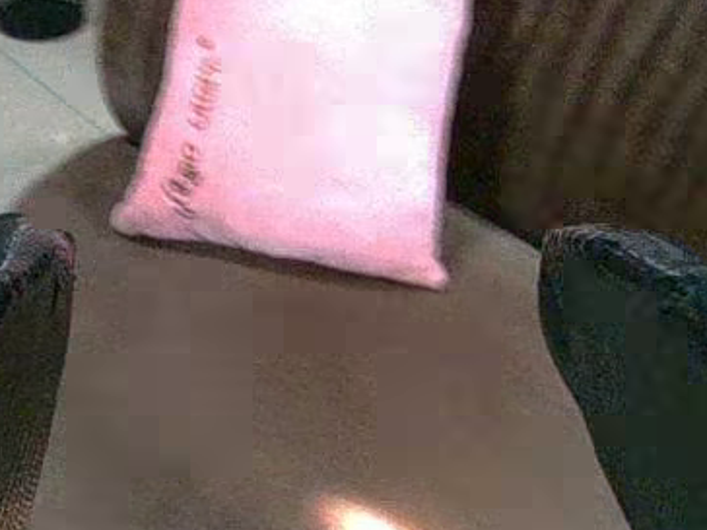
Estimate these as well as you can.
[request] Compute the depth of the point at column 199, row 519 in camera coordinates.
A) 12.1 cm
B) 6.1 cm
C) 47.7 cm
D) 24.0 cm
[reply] C) 47.7 cm
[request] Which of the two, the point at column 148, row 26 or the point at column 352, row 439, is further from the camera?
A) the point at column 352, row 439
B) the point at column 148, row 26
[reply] B) the point at column 148, row 26
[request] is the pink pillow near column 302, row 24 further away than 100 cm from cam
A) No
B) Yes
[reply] A) No
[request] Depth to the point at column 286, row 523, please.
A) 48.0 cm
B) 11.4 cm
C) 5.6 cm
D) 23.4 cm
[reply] A) 48.0 cm
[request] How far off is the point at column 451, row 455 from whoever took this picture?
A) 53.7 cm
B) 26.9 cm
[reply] A) 53.7 cm
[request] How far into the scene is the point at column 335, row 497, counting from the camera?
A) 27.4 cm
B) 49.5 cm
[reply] B) 49.5 cm
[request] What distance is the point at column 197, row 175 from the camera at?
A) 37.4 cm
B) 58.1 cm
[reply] B) 58.1 cm
